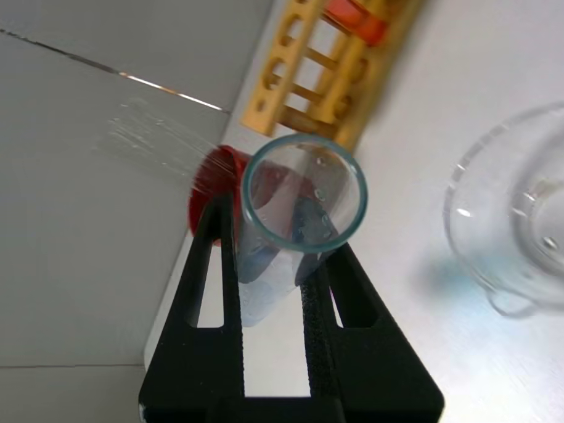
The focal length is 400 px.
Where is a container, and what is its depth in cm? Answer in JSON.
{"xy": [547, 210], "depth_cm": 19.9}
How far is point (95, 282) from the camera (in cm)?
54.2
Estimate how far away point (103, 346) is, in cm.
59.7
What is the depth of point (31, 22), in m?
0.379
